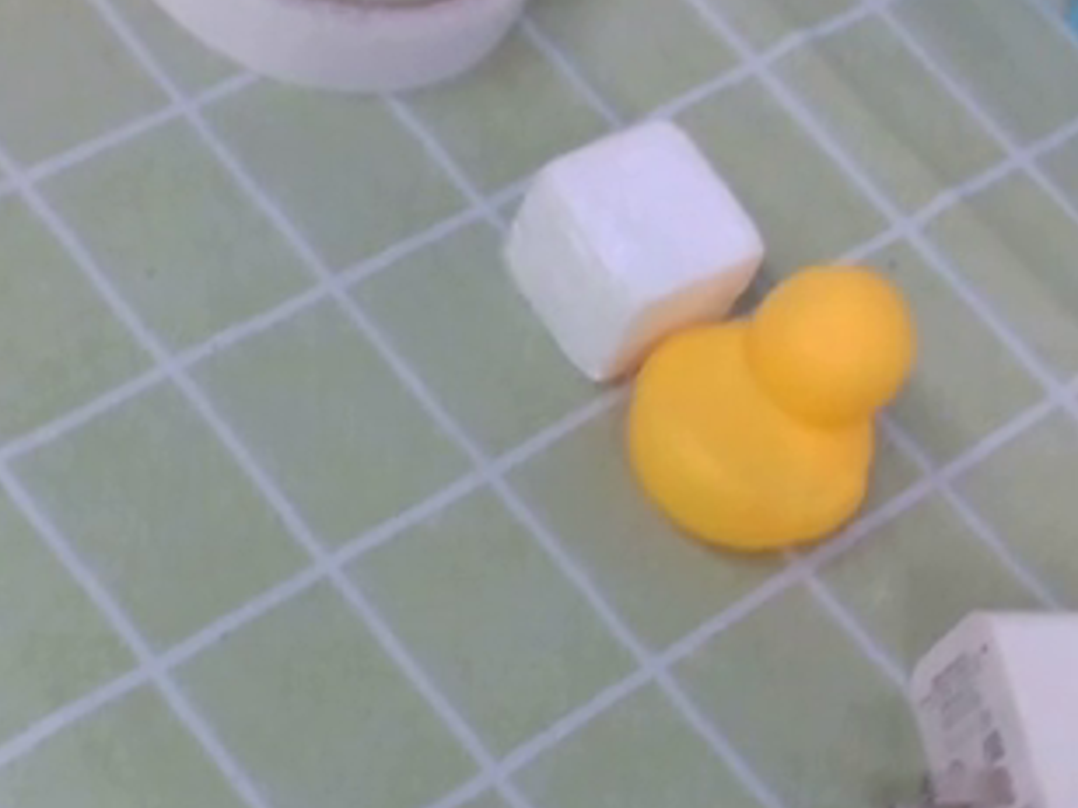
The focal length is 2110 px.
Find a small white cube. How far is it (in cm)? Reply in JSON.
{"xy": [635, 246], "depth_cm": 40.9}
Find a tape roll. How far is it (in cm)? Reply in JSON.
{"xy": [302, 36], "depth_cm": 43.1}
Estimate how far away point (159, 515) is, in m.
0.387
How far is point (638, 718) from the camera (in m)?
0.391
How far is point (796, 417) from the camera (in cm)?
39.6
